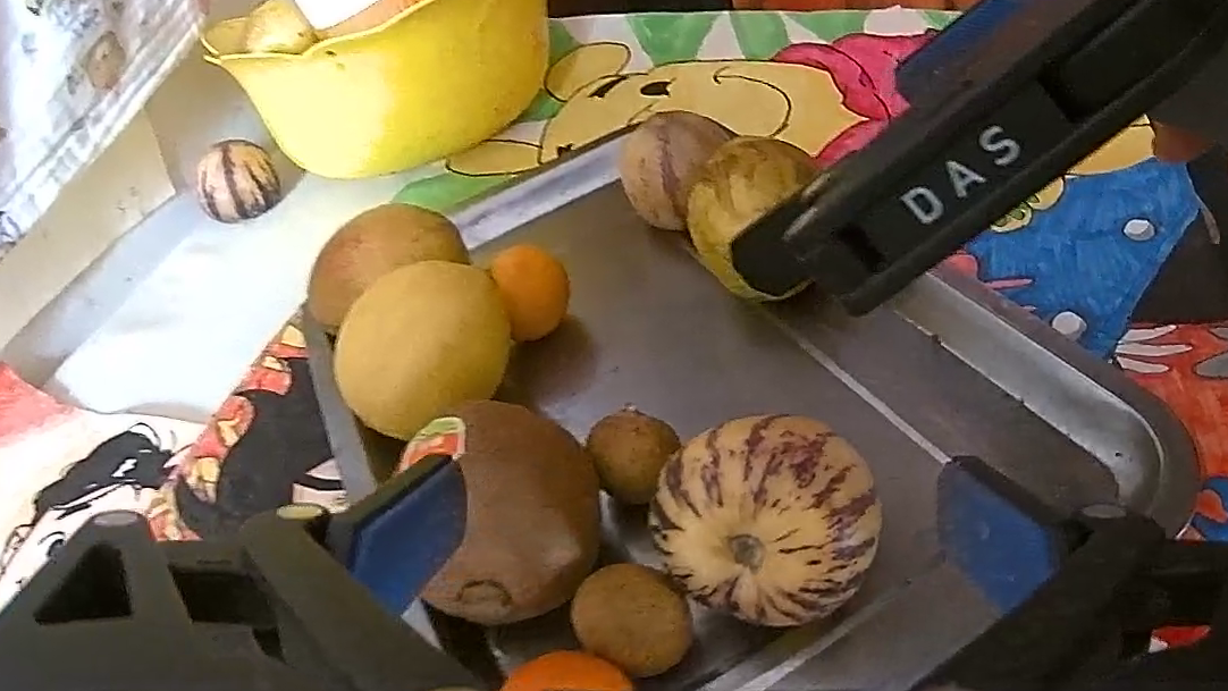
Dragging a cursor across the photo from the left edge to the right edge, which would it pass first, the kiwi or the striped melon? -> The kiwi
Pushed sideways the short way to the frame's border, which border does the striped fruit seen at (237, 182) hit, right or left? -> Left
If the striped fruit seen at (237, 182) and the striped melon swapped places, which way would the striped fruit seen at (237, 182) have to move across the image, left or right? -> Right
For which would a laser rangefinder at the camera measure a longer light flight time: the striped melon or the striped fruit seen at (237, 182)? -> The striped fruit
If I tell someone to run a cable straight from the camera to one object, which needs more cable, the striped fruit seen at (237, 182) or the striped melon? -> The striped fruit
